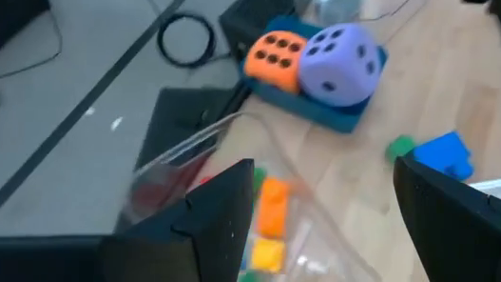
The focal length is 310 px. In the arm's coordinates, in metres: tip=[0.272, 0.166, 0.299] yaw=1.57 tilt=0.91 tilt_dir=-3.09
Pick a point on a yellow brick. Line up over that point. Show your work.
Yellow brick: pixel (269, 249)
Where the gripper would land: (320, 263)
Offset right in the picture ≈ -0.058 m
Offset up in the picture ≈ 0.014 m
Picture right, in the arm's axes = (cos(yaw), sin(yaw)) = (cos(1.57), sin(1.57)) = (0.001, 1.000)
Picture up, in the arm's axes = (-sin(yaw), cos(yaw)) = (-1.000, 0.001)
Move = offset right · picture right + offset up · picture up = -0.058 · (0.001, 1.000) + 0.014 · (-1.000, 0.001) = (-0.014, -0.058) m
New position = tip + move = (0.272, 0.166) + (-0.014, -0.058) = (0.258, 0.108) m
Distance to move = √((-0.014)² + (-0.058)²) = 0.060 m
Lined up before the move (within 0.02 m)? 0.060 ≥ 0.02, so no
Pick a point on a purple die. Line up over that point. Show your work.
Purple die: pixel (339, 69)
Where the gripper would land: (320, 263)
Offset right in the picture ≈ 0.030 m
Offset up in the picture ≈ 0.190 m
Picture right, in the arm's axes = (cos(yaw), sin(yaw)) = (cos(1.57), sin(1.57)) = (0.001, 1.000)
Picture up, in the arm's axes = (-sin(yaw), cos(yaw)) = (-1.000, 0.001)
Move = offset right · picture right + offset up · picture up = 0.030 · (0.001, 1.000) + 0.190 · (-1.000, 0.001) = (-0.190, 0.030) m
New position = tip + move = (0.272, 0.166) + (-0.190, 0.030) = (0.082, 0.196) m
Distance to move = √((-0.190)² + 0.030²) = 0.192 m
Lined up before the move (within 0.02 m)? 0.192 ≥ 0.02, so no
